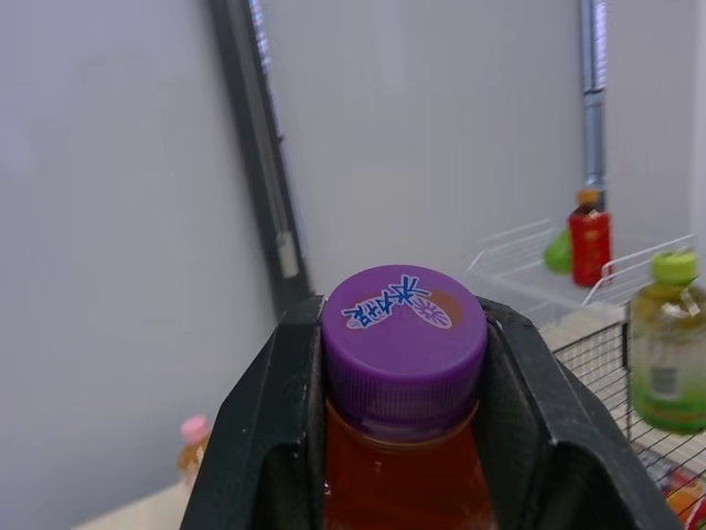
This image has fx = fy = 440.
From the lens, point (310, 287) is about 0.80 meters away.
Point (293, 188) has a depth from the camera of 0.76 meters.
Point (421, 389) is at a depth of 0.07 meters.
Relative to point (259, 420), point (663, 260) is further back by 0.28 meters.
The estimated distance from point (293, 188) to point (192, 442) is 0.44 meters.
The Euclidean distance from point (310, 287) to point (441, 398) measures 0.74 meters.
